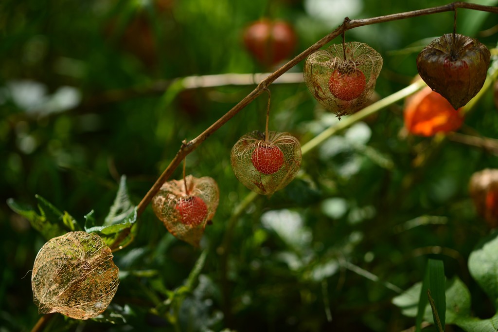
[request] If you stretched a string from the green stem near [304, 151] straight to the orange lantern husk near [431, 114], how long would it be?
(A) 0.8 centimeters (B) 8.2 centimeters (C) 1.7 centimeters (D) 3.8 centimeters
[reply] B
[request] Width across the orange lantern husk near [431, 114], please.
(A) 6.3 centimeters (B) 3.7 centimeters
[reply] B
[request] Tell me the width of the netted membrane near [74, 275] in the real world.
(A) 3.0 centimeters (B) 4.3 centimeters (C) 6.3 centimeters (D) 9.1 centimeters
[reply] B
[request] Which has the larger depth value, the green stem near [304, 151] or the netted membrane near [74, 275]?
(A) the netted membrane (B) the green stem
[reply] B
